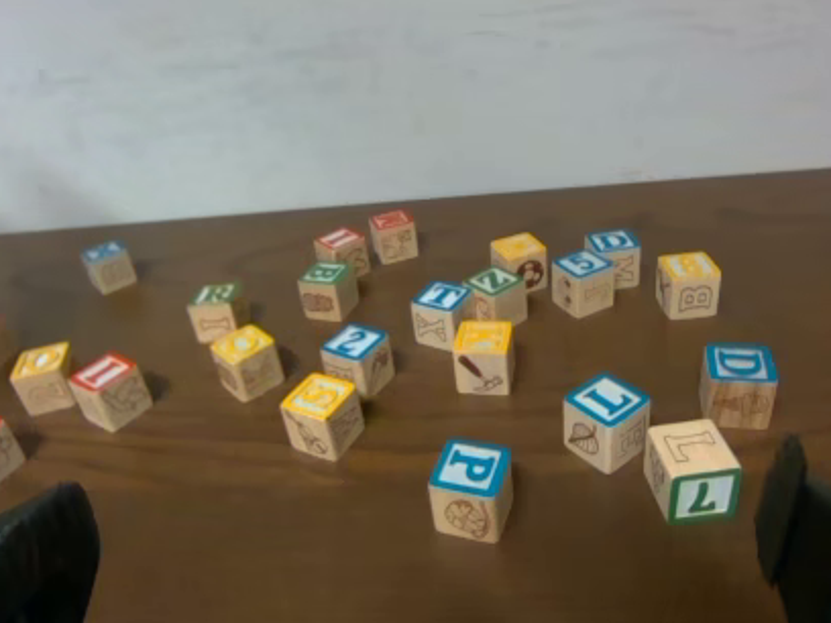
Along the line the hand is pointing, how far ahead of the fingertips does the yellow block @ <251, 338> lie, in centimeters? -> Approximately 27.8cm.
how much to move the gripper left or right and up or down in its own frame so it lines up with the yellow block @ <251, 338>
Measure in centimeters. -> 10.5cm left, then 11.3cm down.
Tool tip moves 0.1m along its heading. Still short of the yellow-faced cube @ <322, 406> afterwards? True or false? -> True.
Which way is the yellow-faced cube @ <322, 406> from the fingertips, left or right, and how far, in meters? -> 0.052m left.
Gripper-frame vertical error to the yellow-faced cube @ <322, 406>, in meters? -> 0.117m down.
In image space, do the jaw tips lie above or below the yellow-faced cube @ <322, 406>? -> Below.
